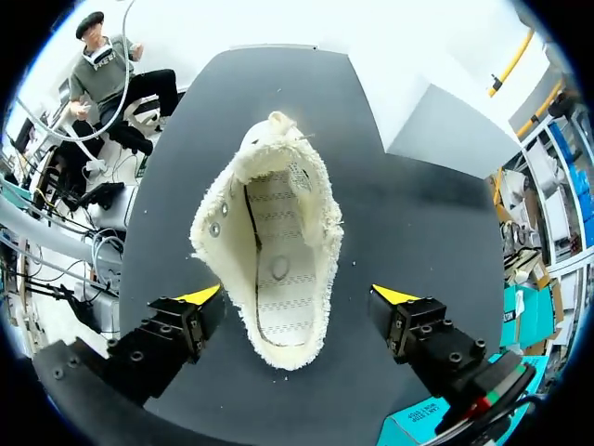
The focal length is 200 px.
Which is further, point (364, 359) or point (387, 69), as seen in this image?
point (387, 69)

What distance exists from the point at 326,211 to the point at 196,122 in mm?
288

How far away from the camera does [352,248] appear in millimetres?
219

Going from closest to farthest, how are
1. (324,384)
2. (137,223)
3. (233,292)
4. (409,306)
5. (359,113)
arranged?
1. (409,306)
2. (233,292)
3. (324,384)
4. (137,223)
5. (359,113)

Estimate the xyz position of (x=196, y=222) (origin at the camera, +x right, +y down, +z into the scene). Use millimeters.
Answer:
(-66, 1, 114)

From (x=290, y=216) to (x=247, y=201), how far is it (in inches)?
2.02

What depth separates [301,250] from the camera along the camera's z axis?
0.20m

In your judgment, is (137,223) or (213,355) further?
(137,223)

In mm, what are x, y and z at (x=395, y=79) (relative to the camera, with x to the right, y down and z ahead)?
(141, -206, 203)

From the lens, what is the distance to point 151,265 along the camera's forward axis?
0.19 metres

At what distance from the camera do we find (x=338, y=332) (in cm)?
18.5

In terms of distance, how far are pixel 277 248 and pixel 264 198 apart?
0.196 ft

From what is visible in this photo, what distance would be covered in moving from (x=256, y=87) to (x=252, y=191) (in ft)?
0.77

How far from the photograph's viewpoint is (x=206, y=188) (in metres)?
0.23

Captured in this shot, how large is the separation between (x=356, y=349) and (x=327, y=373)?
43 millimetres

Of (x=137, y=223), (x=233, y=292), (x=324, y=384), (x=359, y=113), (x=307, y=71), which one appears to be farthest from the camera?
(x=307, y=71)

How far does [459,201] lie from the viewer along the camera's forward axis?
0.842 feet

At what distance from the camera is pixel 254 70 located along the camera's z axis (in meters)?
0.33

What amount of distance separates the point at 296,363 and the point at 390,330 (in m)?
0.10

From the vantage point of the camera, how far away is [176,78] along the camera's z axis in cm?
108.8

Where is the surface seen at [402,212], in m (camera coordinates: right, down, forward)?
(0.140, -0.012, 0.239)

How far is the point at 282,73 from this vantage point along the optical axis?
323 millimetres

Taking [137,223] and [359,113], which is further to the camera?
[359,113]
